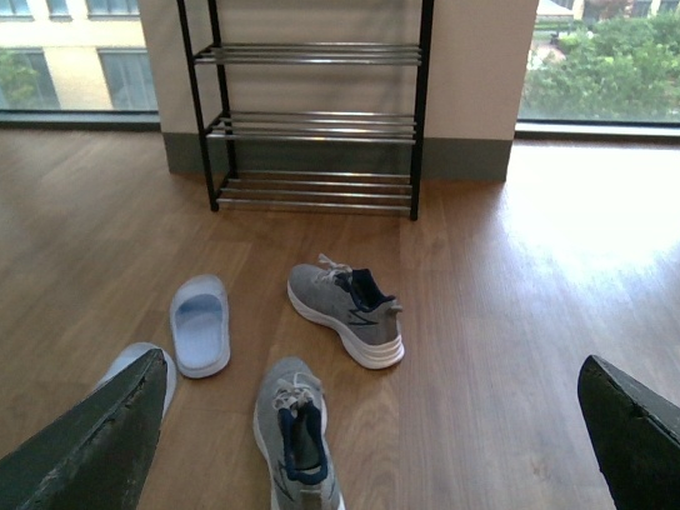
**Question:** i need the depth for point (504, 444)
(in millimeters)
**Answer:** Roughly 679 mm from the viewpoint.

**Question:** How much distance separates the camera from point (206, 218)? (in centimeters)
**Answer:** Around 121.0 cm.

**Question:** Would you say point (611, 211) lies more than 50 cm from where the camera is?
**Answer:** Yes

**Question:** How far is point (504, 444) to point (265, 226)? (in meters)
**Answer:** About 0.715 m, straight-line.

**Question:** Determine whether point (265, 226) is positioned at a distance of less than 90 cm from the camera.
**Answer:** No

